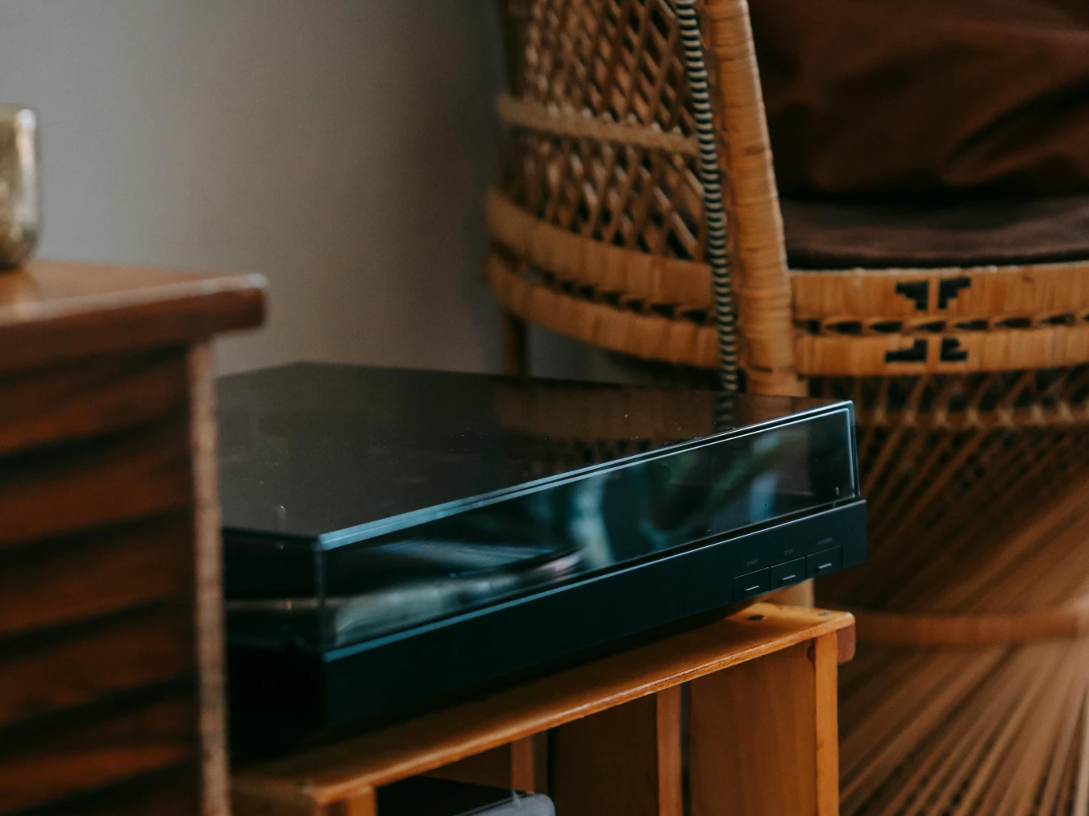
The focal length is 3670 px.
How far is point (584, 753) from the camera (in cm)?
232.5
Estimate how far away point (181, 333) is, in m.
1.691
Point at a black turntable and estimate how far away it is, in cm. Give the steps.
Position in the image: (496, 530)
Endpoints: (230, 569), (854, 473)
Span in the image = sqrt((854 - 230)^2 + (569 - 473)^2) = 631 px
Actual span ≈ 34.7 cm
Distance from the camera = focal length * actual span / span in the image = 3670 * 34.7 / 631 = 201.8 cm
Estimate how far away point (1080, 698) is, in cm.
255.8
